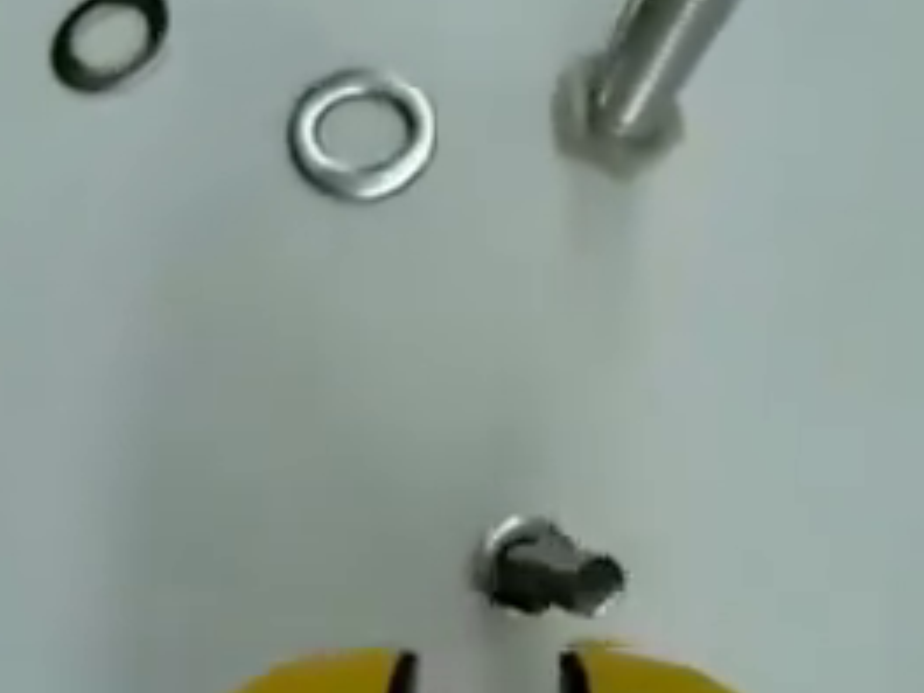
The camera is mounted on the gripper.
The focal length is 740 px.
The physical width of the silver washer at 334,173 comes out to 0.033 metres.
